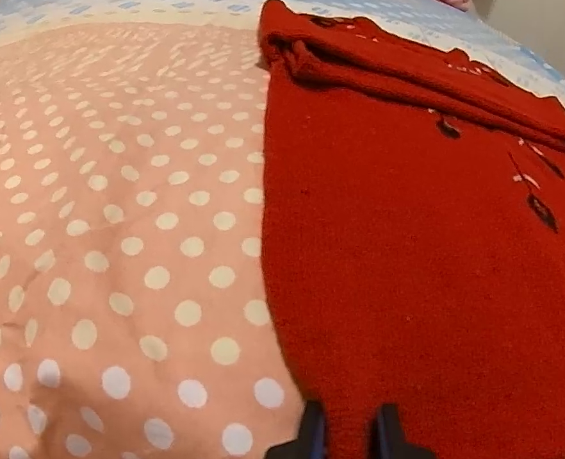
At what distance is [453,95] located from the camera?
29.6 centimetres

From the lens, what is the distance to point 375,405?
0.352ft

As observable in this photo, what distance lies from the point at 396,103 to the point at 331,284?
0.175 m

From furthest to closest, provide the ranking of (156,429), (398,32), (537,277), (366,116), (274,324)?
(398,32) → (366,116) → (537,277) → (274,324) → (156,429)

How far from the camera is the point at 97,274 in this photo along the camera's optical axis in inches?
5.17

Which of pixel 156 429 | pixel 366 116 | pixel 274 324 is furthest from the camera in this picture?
pixel 366 116

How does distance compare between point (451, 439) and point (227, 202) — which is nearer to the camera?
point (451, 439)

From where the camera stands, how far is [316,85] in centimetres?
25.4

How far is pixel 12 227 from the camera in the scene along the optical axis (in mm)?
143

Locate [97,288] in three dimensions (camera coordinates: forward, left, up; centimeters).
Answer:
(12.7, 6.6, -1.7)

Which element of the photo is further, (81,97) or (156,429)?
(81,97)

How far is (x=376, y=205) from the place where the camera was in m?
0.172

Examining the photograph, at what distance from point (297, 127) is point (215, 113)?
5.2 cm

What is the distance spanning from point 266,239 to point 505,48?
0.902 metres

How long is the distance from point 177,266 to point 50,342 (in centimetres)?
5.3

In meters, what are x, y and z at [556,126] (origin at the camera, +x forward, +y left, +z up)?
(0.311, -0.258, 0.117)

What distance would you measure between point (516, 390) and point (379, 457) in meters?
0.067

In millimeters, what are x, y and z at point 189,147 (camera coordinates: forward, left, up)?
(197, 48, 43)

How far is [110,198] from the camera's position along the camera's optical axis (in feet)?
0.528

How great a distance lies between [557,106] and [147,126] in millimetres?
486

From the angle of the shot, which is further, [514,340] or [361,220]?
[361,220]

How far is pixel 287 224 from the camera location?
15.6cm

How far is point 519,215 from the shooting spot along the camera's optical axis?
19.0cm
